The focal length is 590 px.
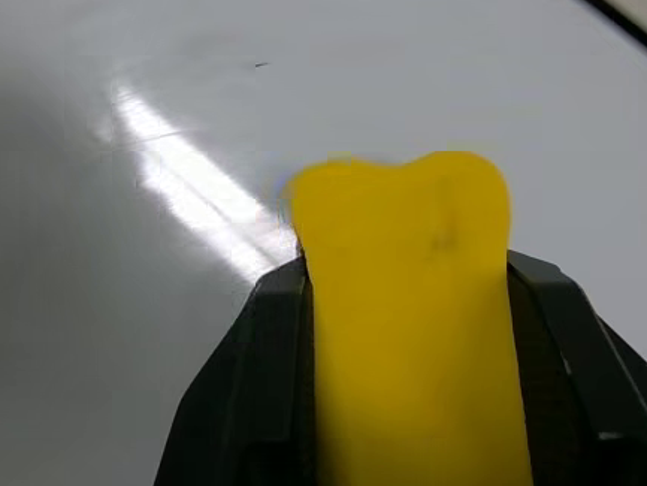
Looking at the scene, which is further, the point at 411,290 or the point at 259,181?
the point at 259,181

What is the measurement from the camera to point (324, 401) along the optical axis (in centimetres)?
7.8

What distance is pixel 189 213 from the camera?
11.5 centimetres

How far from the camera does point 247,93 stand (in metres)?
0.122

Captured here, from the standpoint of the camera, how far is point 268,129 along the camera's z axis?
0.396 feet

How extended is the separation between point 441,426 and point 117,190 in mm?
75

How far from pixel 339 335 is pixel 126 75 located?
2.94 inches

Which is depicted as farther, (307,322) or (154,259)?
(154,259)

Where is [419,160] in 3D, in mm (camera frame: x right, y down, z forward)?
(16, -13, 95)

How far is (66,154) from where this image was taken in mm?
116

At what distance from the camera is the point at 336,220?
0.091 metres

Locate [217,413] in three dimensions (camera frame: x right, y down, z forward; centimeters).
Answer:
(-1.1, 1.8, 6.5)

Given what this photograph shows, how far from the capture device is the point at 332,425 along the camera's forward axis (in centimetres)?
7.7

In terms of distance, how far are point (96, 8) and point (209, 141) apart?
0.129 ft

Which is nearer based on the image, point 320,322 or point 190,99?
point 320,322

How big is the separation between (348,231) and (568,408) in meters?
0.040

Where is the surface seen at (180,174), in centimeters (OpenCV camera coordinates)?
(-2.8, -1.4, 11.7)

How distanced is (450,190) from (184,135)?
5.6 centimetres

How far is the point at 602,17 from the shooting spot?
13.4 cm

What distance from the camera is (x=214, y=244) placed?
11.4 centimetres

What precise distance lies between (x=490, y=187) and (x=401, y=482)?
0.046m
